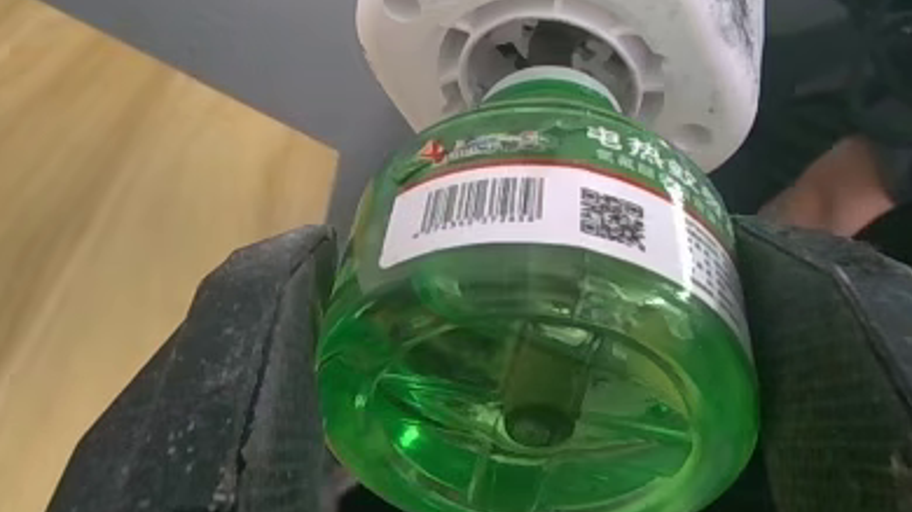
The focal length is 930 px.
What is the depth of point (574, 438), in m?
0.092
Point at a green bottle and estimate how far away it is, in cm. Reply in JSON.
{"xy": [539, 368], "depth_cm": 8.4}
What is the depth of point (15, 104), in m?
0.438
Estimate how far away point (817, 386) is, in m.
0.076
